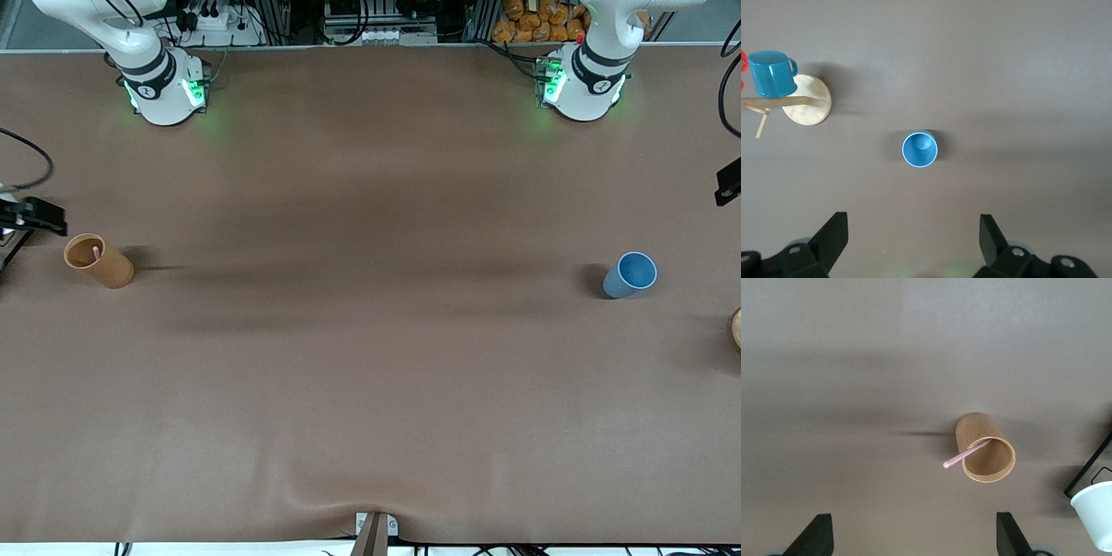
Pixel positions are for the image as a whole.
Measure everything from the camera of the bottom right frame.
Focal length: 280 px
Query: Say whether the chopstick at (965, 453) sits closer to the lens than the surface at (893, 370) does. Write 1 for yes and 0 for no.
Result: 1
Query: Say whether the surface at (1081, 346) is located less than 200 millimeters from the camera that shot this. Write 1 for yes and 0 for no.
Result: 0
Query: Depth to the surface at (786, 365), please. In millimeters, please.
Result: 508 millimeters
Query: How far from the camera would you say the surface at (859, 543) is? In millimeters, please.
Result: 632 millimeters
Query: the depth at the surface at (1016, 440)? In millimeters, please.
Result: 553 millimeters
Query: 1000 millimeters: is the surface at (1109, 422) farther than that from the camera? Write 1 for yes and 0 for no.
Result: 0
